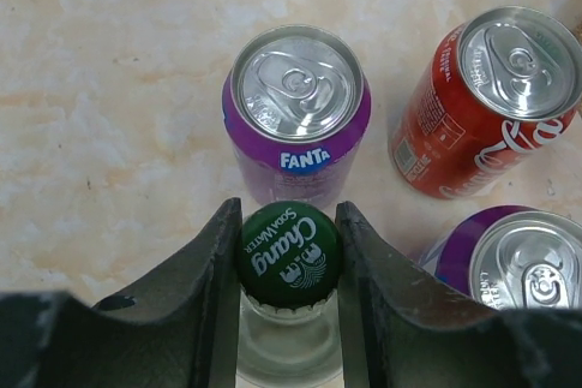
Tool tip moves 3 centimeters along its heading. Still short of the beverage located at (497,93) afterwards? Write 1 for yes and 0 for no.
1
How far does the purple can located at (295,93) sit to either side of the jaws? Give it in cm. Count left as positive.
-0.1
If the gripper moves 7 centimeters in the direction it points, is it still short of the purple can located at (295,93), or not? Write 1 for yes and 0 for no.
0
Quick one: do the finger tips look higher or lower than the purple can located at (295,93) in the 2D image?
lower
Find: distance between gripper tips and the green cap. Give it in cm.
3.7
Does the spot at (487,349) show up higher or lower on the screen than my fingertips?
lower
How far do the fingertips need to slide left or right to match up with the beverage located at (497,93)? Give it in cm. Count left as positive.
-8.3
